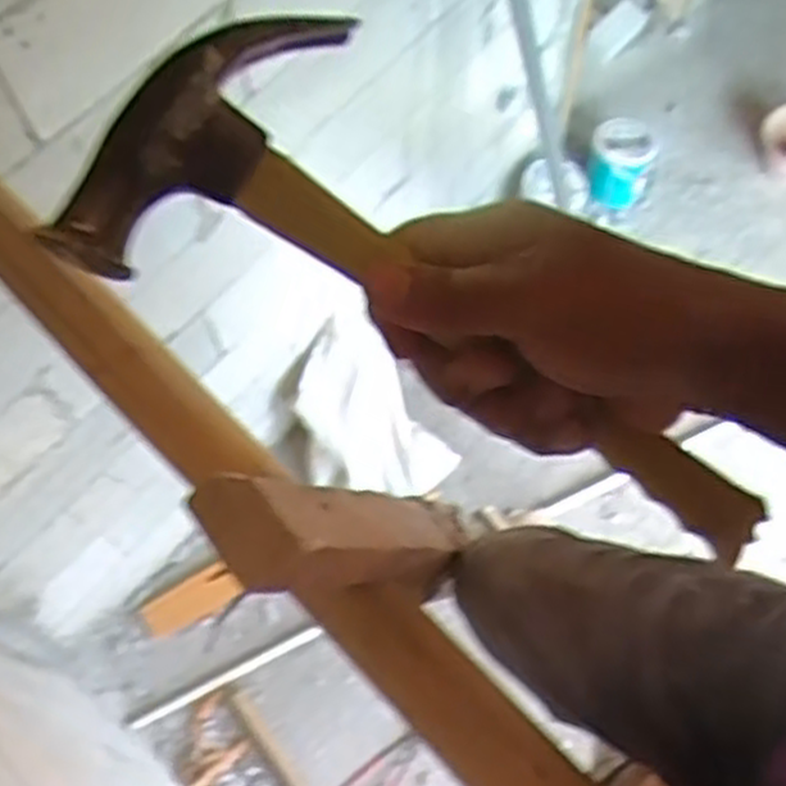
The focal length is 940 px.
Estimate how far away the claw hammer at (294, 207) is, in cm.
32.1
